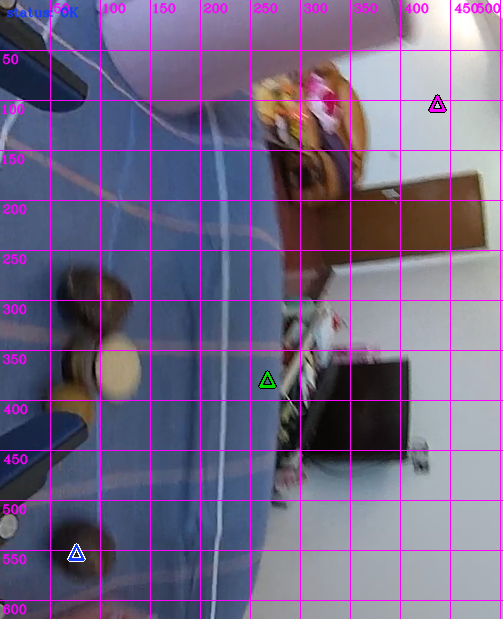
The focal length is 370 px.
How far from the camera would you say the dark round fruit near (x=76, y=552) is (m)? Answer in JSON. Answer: {"result_m": 0.15}
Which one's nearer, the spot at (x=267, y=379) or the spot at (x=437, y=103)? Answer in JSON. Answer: {"result": "spot at (x=267, y=379)"}
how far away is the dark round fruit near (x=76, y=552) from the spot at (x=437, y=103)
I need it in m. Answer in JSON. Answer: {"result_m": 4.43}
